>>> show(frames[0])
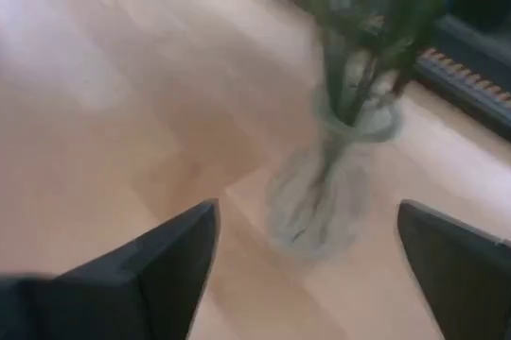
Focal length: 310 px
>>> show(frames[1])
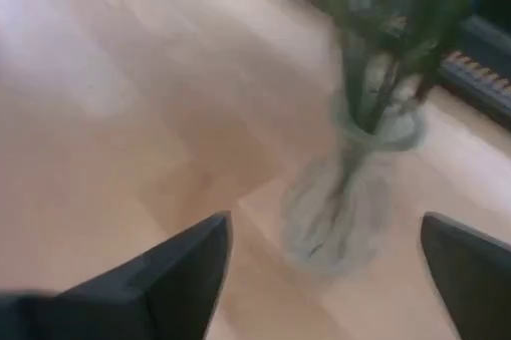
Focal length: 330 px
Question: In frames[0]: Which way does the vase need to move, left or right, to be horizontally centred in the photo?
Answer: Left.

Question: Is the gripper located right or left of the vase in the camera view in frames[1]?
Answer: Left.

